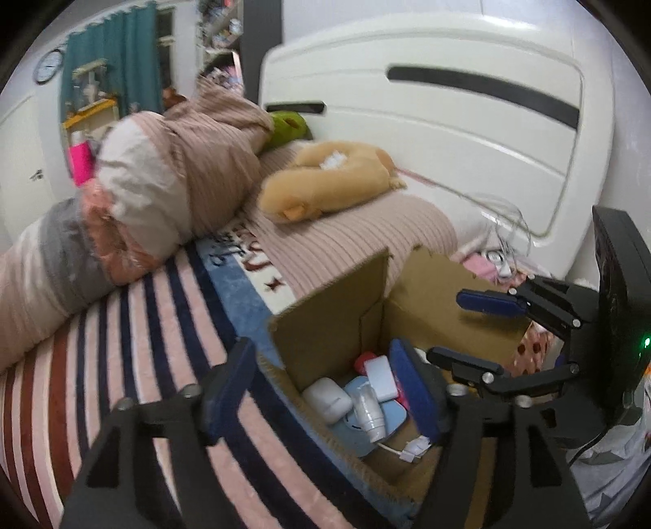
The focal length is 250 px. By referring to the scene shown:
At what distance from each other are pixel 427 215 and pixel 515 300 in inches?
11.40

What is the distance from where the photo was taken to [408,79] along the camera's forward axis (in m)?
0.487

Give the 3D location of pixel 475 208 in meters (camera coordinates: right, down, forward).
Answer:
(0.323, -0.142, 0.447)

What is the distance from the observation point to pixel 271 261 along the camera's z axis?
19.81 inches

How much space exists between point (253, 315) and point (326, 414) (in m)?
0.221

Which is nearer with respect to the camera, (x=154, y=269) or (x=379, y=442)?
(x=379, y=442)

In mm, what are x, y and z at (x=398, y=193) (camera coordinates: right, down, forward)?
(157, -174, 492)

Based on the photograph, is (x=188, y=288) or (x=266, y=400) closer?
(x=266, y=400)

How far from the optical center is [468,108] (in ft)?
1.338

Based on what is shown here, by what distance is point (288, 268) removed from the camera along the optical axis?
43.8cm

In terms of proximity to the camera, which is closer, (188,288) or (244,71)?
(188,288)

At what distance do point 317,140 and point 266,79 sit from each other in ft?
1.956

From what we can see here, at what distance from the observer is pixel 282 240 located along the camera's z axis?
0.486 m

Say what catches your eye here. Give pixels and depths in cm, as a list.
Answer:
- open cardboard box (330, 326): 22.5 cm
- striped bed (134, 358): 32.0 cm
- white earbud case (328, 399): 24.0 cm
- small white bottle (368, 411): 22.1 cm

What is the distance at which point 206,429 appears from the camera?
6.1 cm

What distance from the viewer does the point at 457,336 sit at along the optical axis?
8.27 inches

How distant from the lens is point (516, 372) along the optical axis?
10.86 inches

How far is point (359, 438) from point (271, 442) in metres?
0.107
